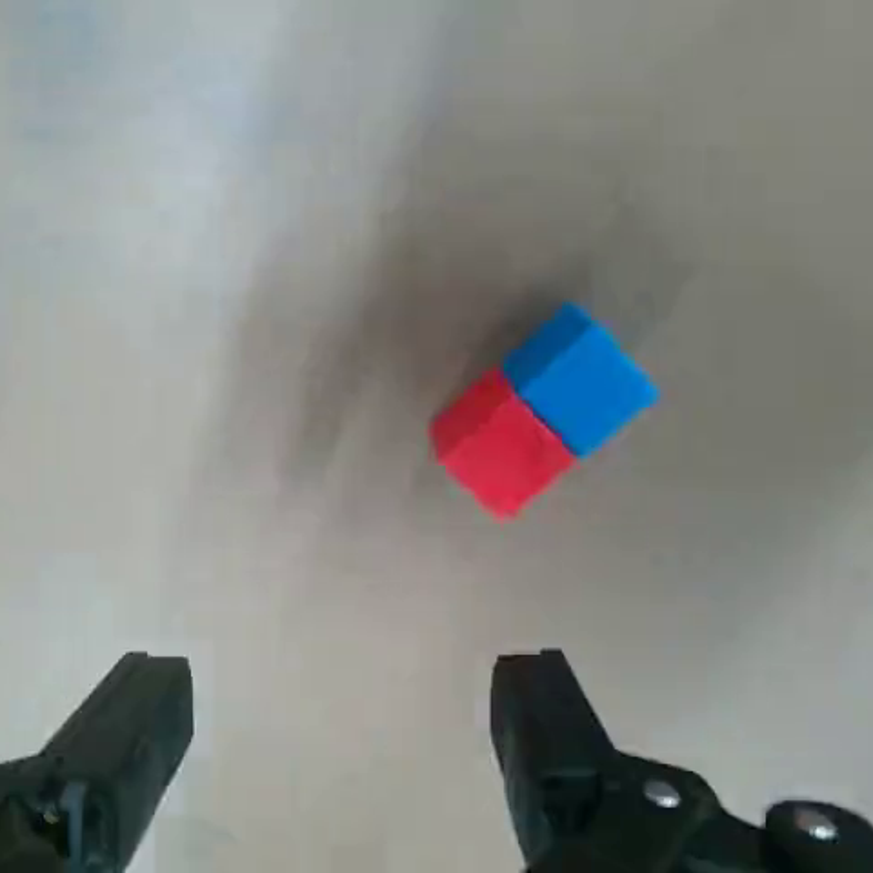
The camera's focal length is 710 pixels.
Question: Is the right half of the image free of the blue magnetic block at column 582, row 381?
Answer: no

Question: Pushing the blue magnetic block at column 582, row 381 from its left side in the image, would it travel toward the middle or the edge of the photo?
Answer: the edge

